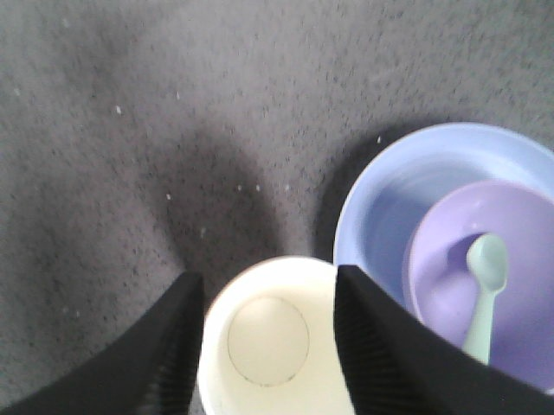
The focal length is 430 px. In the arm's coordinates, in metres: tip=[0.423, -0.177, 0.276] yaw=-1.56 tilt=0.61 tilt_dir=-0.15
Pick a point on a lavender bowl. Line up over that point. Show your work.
Lavender bowl: pixel (506, 209)
Spot straight below the gripper: (244, 291)
Gap right in the image ≈ 0.191 m
Gap up in the image ≈ 0.058 m
Image right, in the arm's axes = (cos(yaw), sin(yaw)) = (cos(-1.56), sin(-1.56)) = (0.011, -1.000)
Image up, in the arm's axes = (-sin(yaw), cos(yaw)) = (1.000, 0.011)
Move = gap right · image right + gap up · image up = 0.191 · (0.011, -1.000) + 0.058 · (1.000, 0.011) = (0.060, -0.190) m
New position = tip + move = (0.423, -0.177) + (0.060, -0.190) = (0.483, -0.367) m
Length of the move = √(0.060² + (-0.190)²) = 0.199 m
Already lined up (within 0.02 m)? 0.199 ≥ 0.02, so no
